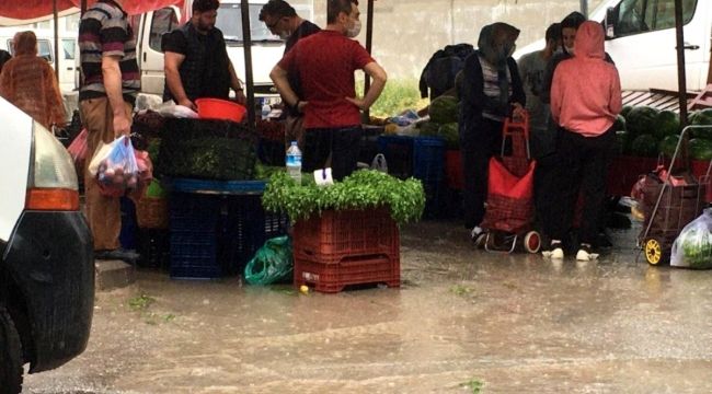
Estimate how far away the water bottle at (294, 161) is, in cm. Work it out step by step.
Endpoints: (296, 140), (296, 182)
True span ≈ 28.6 cm
Span in the image = 182 - 140 = 42 px
Focal length ≈ 1340 px
Distance from the camera = focal length · true span / span in the image = 1340 · 28.6 / 42 = 912.5 cm
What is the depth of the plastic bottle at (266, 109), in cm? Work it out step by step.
Endpoints: (266, 97), (265, 119)
True span ≈ 25.4 cm
Span in the image = √((266 - 265)² + (119 - 97)²) = 22 px
Distance from the camera = focal length · true span / span in the image = 1340 · 25.4 / 22 = 1547.1 cm
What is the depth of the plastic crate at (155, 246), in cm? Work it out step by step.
Endpoints: (153, 228), (153, 268)
True span ≈ 30.5 cm
Span in the image = 268 - 228 = 40 px
Distance from the camera = focal length · true span / span in the image = 1340 · 30.5 / 40 = 1021.8 cm
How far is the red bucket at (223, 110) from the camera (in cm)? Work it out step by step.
Endpoints: (196, 107), (246, 112)
True span ≈ 36.8 cm
Span in the image = √((246 - 196)² + (112 - 107)²) = 50 px
Distance from the camera = focal length · true span / span in the image = 1340 · 36.8 / 50 = 986.2 cm
